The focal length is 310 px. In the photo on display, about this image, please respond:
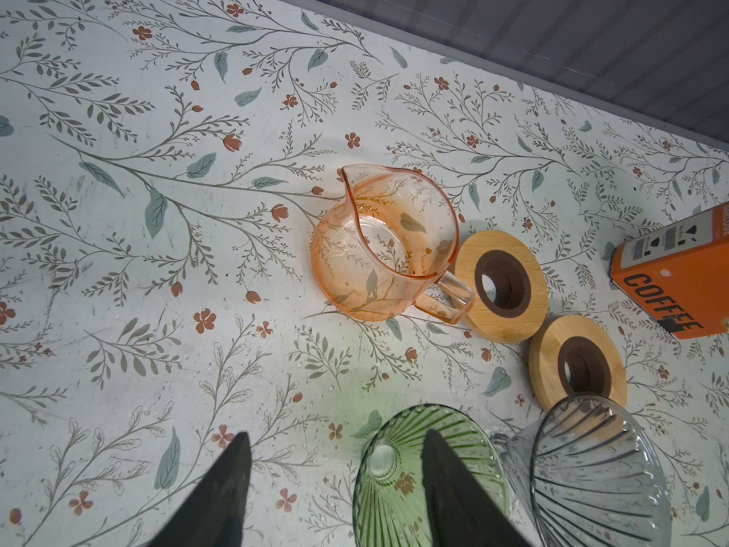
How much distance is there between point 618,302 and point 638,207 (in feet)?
0.464

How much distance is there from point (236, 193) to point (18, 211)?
0.153 metres

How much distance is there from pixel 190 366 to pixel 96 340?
0.213 ft

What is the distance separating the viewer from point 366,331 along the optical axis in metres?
0.269

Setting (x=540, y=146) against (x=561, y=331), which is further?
(x=540, y=146)

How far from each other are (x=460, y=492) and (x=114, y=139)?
31.6 cm

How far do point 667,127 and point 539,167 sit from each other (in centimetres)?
28.1

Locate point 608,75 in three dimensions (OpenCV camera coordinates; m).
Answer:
(0.342, -0.263, 0.472)

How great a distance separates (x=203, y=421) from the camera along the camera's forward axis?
209 millimetres

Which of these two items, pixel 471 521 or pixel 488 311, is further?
pixel 488 311

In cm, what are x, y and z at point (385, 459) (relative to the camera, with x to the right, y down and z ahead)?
(1.5, 13.8, 24.6)

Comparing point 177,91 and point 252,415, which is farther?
point 177,91

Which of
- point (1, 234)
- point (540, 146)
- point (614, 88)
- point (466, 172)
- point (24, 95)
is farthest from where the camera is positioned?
point (614, 88)

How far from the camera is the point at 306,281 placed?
26.1 cm

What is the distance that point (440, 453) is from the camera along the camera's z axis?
0.085 metres

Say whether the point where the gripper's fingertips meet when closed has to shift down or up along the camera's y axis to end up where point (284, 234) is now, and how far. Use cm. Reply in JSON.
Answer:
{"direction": "up", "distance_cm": 8.2}

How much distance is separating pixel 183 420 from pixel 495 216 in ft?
1.123

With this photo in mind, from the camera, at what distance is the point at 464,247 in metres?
0.292

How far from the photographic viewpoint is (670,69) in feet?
1.532

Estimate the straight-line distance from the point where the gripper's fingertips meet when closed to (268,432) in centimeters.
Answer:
15.5

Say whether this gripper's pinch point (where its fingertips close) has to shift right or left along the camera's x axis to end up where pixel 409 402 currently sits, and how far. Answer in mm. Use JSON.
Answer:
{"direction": "right", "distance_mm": 46}

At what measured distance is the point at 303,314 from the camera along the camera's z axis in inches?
9.96

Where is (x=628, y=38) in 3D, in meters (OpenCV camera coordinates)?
(0.331, -0.279, 0.424)

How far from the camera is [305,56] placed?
31.8 cm

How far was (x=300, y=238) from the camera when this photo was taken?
26.9 cm

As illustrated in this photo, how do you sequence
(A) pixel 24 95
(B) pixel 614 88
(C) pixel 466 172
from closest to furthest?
(A) pixel 24 95 < (C) pixel 466 172 < (B) pixel 614 88

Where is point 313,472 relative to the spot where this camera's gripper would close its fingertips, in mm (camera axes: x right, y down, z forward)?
(-29, 88, 133)
